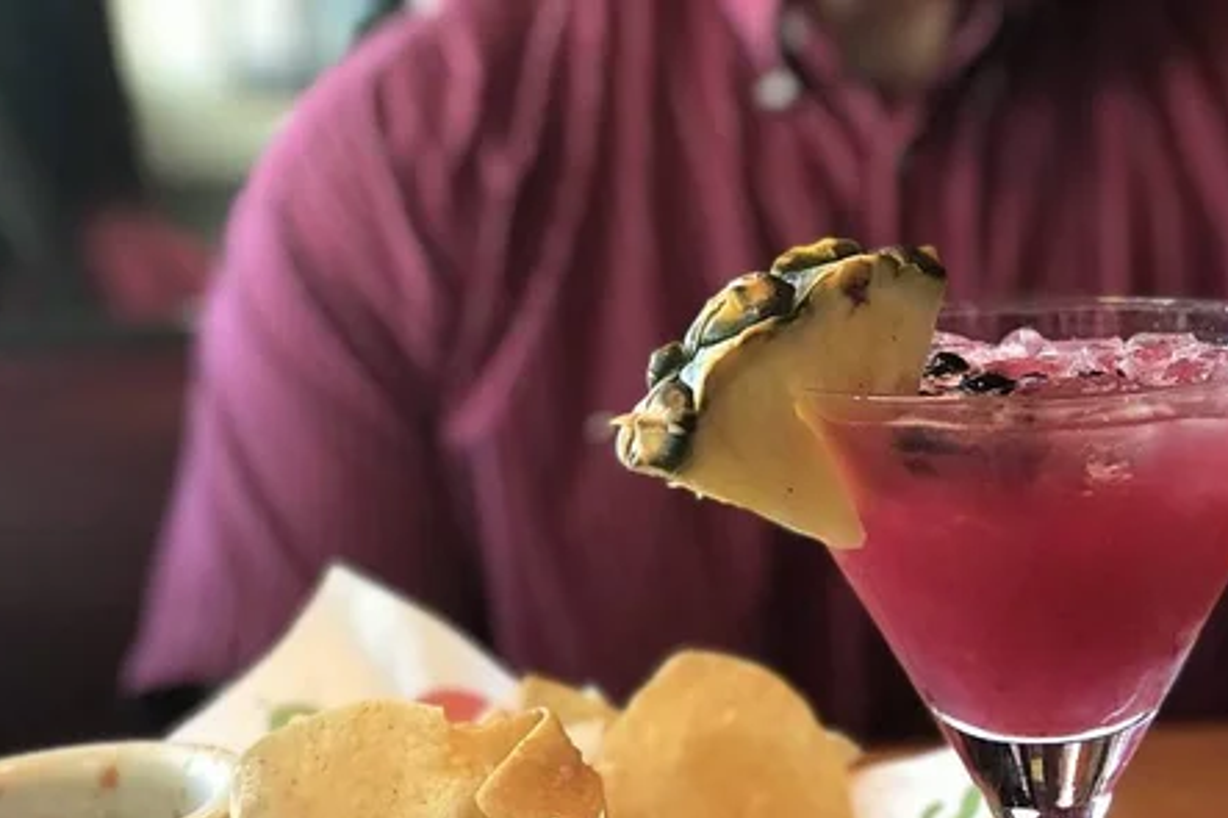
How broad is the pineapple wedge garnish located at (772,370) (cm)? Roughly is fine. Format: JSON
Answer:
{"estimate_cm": 5}
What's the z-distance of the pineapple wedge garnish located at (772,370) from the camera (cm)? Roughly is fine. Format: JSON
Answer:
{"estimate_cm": 61}
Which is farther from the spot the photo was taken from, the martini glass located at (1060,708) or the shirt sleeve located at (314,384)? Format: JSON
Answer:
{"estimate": "shirt sleeve"}
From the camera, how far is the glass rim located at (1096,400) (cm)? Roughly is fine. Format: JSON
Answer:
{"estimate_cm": 60}
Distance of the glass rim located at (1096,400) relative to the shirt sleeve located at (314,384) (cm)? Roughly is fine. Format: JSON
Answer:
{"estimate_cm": 61}
